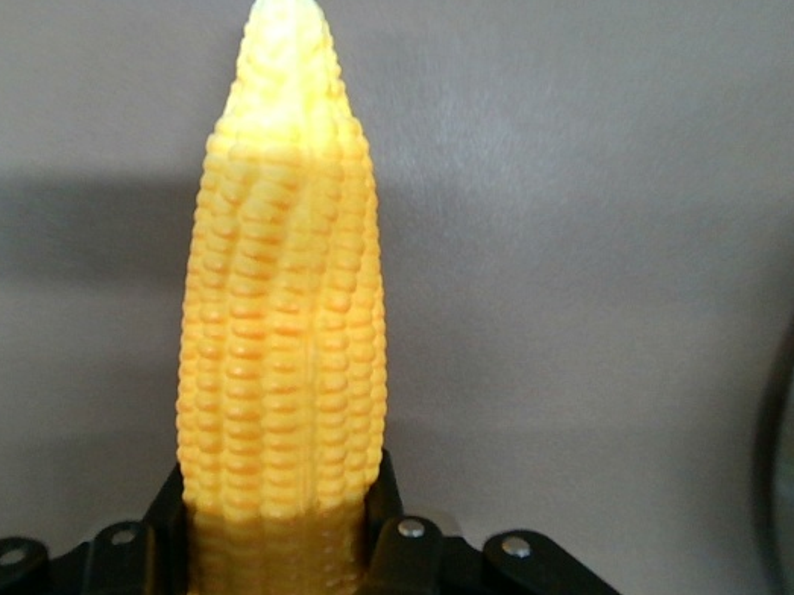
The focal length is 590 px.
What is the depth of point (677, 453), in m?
0.17
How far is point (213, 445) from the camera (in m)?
0.12
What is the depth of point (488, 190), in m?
0.16
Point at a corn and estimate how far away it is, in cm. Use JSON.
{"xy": [281, 368], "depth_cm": 12.1}
